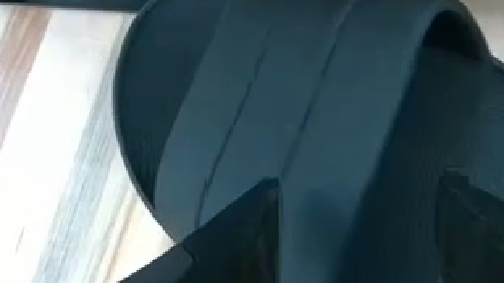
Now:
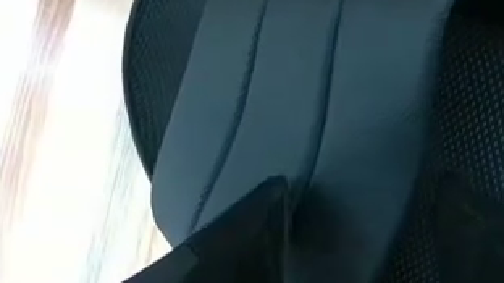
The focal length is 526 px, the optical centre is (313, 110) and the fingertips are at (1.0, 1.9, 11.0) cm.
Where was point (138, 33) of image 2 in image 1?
[131, 53]
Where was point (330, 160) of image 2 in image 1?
[318, 163]
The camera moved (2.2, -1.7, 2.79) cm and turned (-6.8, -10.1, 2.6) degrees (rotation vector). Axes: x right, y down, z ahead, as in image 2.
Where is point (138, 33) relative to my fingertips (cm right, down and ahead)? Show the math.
Match in image 1: (131, 53)
Lens distortion: small
Without the rotation = (131, 53) rotated by (6.8, 10.1, -2.6) degrees = (224, -1)
Parallax in x = 224 - 138 = 86 px
Pixels from centre = 224 - 313 = -89 px
Depth = (focal length * move right - pixels from centre * move ahead) / parallax = (526 * 2.2 - (-89) * 2.79) / 86 = (1157.2 - (-248.31)) / 86 = 1405.51 / 86 = 16.3 cm
Right of the camera = (x - centre x) * depth / focal length = (138 - 313) * 16.3 / 526 = -5.4 cm
Down from the camera = (y - centre y) * depth / focal length = (33 - 110) * 16.3 / 526 = -2.4 cm
From the fingertips = (right, down, depth) - fingertips = (-5.4, -2.4, 16.3) - (1.0, 1.9, 11.0) = (-6.4, -4.3, 5.3) cm
Would closing now pinch that exact spot? no
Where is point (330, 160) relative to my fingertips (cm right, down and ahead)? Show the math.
Match in image 1: (318, 163)
Lens distortion: small
Without the rotation = (318, 163) rotated by (6.8, 10.1, -2.6) degrees = (413, 98)
Parallax in x = 413 - 330 = 83 px
Pixels from centre = 413 - 313 = 100 px
Depth = (focal length * move right - pixels from centre * move ahead) / parallax = (526 * 2.2 - 100 * 2.79) / 83 = (1157.2 - 279) / 83 = 878.2 / 83 = 10.6 cm
Right of the camera = (x - centre x) * depth / focal length = (330 - 313) * 10.6 / 526 = 0.3 cm
Down from the camera = (y - centre y) * depth / focal length = (160 - 110) * 10.6 / 526 = 1.0 cm
From the fingertips = (right, down, depth) - fingertips = (0.3, 1.0, 10.6) - (1.0, 1.9, 11.0) = (-0.7, -0.9, -0.4) cm
Would closing now pinch that exact spot? yes
